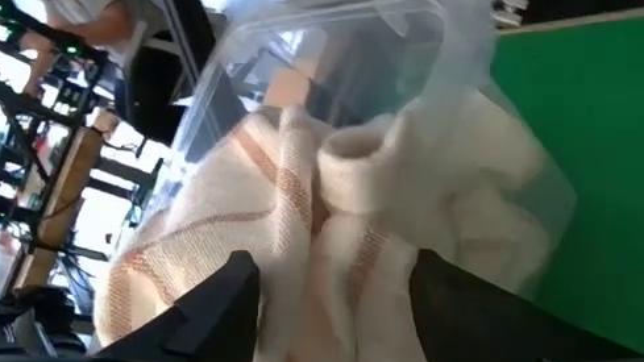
Give the depth of the point at (67, 183) relative to the camera.
Answer: 1.43 m
I want to know how far the point at (182, 37) is from the camera.
Answer: 0.27 m
What's the z-distance of the point at (65, 58) from the camera?
Answer: 1.55 m
For the point at (90, 34) and the point at (580, 20), which is farther from the camera?
Answer: the point at (90, 34)
